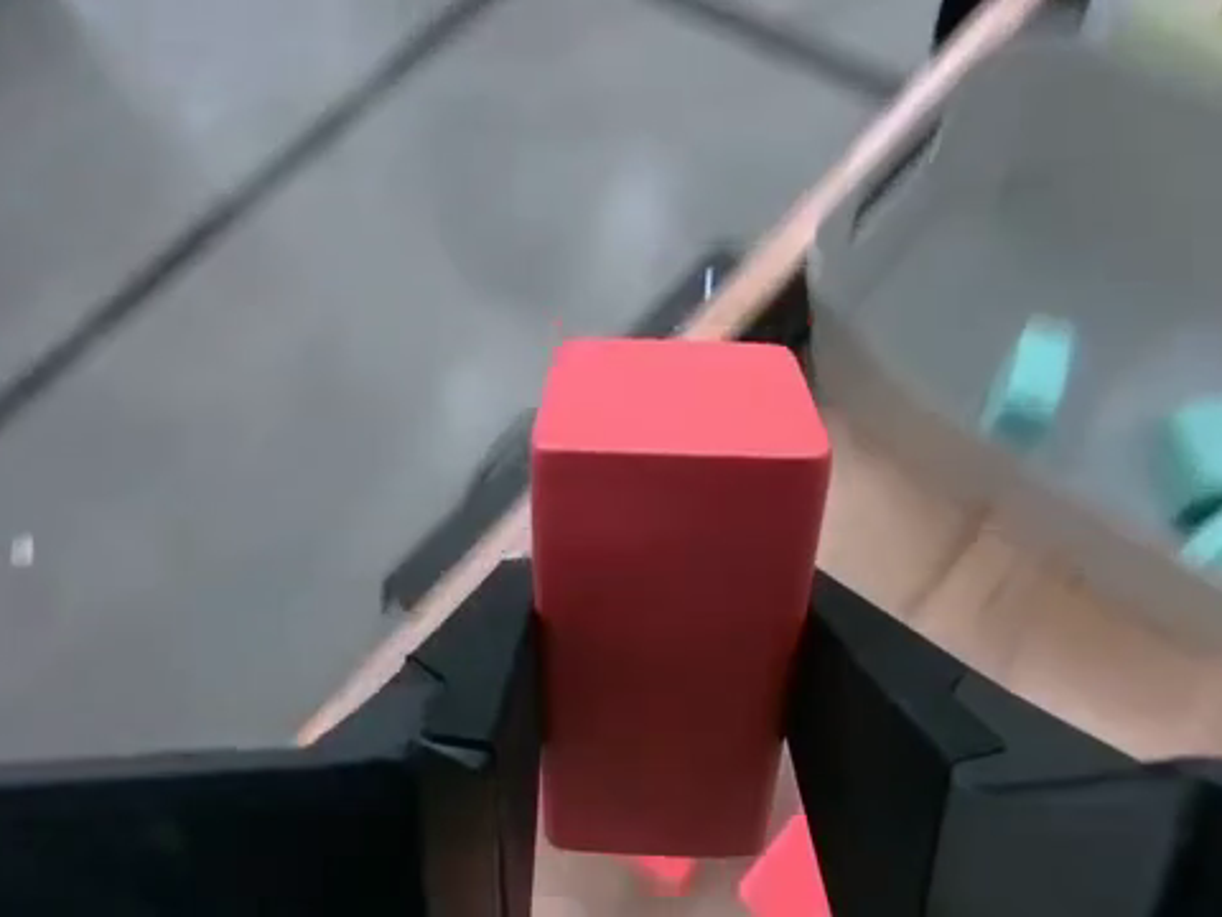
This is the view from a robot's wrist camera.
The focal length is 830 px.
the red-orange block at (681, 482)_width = 2.8 cm
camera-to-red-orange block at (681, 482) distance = 8.1 cm
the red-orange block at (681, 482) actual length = 6.4 cm
